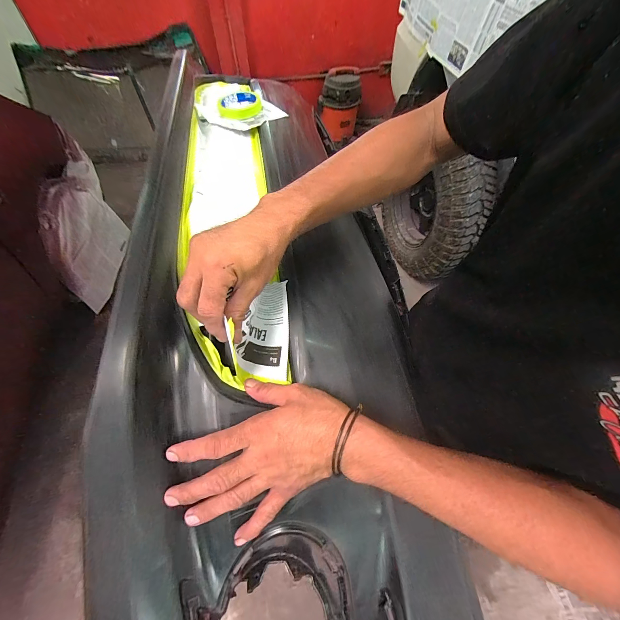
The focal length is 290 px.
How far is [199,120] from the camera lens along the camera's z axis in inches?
23.75

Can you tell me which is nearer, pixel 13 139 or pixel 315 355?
pixel 315 355

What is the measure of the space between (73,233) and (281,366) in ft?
4.483

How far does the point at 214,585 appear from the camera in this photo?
0.957 feet

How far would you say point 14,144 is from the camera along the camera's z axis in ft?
3.243

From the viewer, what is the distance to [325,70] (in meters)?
2.084

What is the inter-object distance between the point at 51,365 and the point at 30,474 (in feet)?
1.329

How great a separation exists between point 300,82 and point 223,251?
93.84 inches

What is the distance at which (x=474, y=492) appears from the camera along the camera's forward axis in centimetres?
23.3

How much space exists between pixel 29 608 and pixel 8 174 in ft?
4.472

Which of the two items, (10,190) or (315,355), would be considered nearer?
(315,355)

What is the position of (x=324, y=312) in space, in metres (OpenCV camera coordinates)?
(0.020, 0.003, 0.397)

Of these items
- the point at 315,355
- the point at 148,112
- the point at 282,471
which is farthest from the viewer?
the point at 148,112

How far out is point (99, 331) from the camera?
1358mm

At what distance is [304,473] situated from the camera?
0.275 metres

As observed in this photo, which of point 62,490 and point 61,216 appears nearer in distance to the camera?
point 62,490

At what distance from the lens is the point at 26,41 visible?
56.21 inches

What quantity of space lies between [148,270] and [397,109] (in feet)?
4.582

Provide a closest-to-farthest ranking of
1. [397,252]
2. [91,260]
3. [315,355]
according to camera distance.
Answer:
[315,355], [91,260], [397,252]

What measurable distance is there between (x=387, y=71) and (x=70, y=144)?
186.9cm

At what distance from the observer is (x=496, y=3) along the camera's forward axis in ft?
2.455

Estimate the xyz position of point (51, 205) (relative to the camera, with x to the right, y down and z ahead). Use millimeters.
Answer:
(-1026, -414, 1139)

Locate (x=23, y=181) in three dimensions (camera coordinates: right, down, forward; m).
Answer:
(-1.035, -0.465, 1.038)
